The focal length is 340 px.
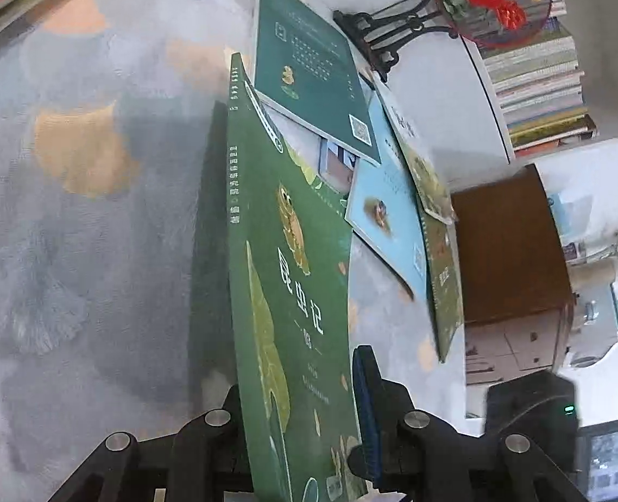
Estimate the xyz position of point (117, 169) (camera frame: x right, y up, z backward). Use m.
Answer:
(-0.087, 0.038, -0.131)

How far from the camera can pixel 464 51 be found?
48.2 cm

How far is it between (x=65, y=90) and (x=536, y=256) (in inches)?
31.09

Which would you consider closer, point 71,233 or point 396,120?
point 71,233

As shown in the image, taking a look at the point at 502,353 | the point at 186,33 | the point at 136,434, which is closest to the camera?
the point at 136,434

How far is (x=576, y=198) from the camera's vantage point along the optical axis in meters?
0.708

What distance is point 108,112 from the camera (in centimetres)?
13.0

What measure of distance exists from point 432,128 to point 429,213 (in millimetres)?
361

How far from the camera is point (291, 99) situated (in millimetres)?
248

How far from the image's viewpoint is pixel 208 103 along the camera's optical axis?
0.185 meters

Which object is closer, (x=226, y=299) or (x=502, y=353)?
(x=226, y=299)

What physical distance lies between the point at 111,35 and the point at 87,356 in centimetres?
16.5

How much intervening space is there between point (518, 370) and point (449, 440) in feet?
4.504

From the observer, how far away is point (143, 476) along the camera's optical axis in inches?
2.35

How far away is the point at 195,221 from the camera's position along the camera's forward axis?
0.533 ft

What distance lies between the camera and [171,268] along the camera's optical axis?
146mm

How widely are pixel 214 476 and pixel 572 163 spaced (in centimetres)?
94.9

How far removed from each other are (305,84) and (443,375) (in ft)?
1.330

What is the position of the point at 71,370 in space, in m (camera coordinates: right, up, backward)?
(-0.090, -0.043, -0.096)

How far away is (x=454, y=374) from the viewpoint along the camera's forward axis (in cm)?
47.8

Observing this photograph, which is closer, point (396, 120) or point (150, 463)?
point (150, 463)

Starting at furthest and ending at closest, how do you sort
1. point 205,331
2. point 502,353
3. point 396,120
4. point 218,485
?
point 502,353, point 396,120, point 205,331, point 218,485

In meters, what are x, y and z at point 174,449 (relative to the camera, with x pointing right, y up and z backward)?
(-0.032, -0.046, -0.063)
